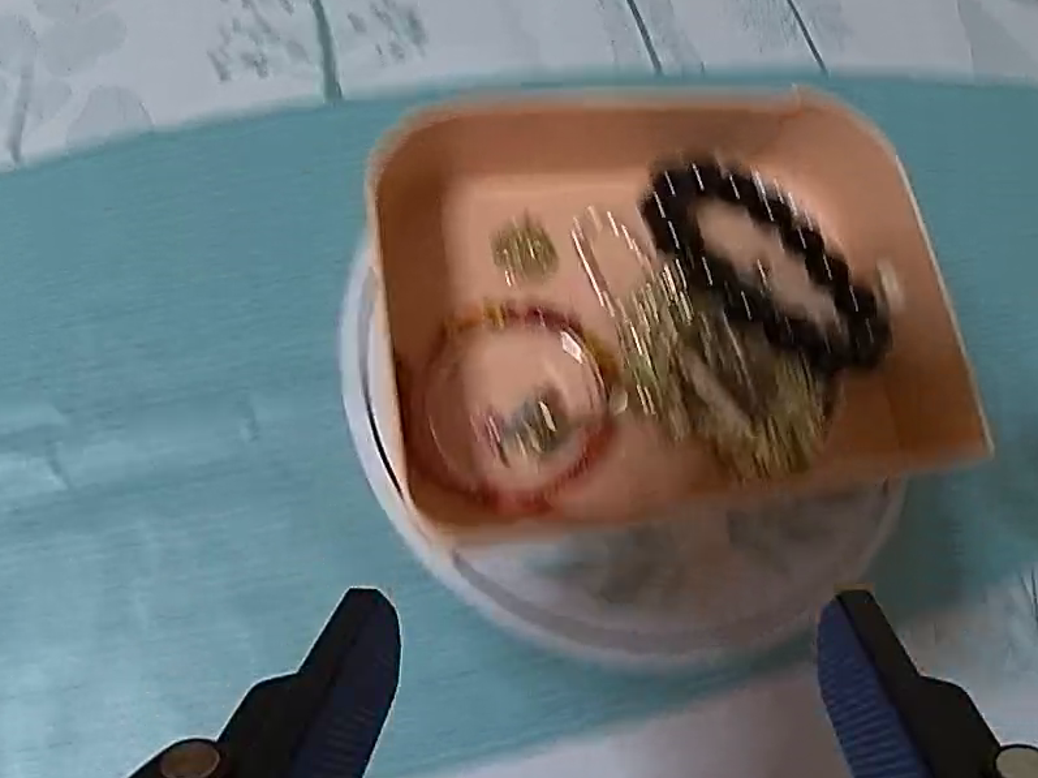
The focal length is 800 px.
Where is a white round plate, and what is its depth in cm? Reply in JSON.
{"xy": [709, 587], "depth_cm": 24.7}
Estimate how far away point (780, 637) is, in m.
0.248
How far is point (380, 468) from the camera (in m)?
0.234
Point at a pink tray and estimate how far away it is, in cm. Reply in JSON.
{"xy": [456, 175], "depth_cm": 25.4}
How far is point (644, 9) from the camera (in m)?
0.311
